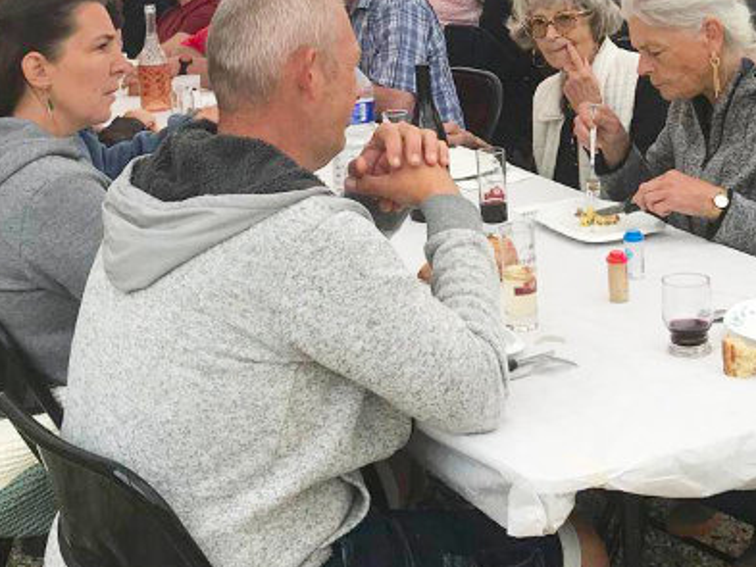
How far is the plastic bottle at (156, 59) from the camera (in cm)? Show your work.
Opposite edges: (154, 18), (154, 111)
Real span ~ 36.0 cm
Span in the image = 111 - 18 = 93 px
Focal length ~ 1380 px
Depth = focal length * real span / span in the image = 1380 * 36.0 / 93 = 534.2 cm
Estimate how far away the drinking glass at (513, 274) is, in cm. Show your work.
Opposite edges: (508, 220), (531, 334)
Real span ~ 19.8 cm
Span in the image = sqrt((531 - 508)**2 + (334 - 220)**2) = 116 px
Depth = focal length * real span / span in the image = 1380 * 19.8 / 116 = 235.6 cm
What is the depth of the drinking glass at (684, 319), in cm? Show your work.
Opposite edges: (685, 272), (689, 356)
Real span ~ 13.7 cm
Span in the image = sqrt((689 - 685)**2 + (356 - 272)**2) = 84 px
Depth = focal length * real span / span in the image = 1380 * 13.7 / 84 = 225.1 cm
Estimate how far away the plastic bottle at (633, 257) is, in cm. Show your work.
Opposite edges: (633, 229), (634, 279)
Real span ~ 9.6 cm
Span in the image = sqrt((634 - 633)**2 + (279 - 229)**2) = 50 px
Depth = focal length * real span / span in the image = 1380 * 9.6 / 50 = 265.0 cm
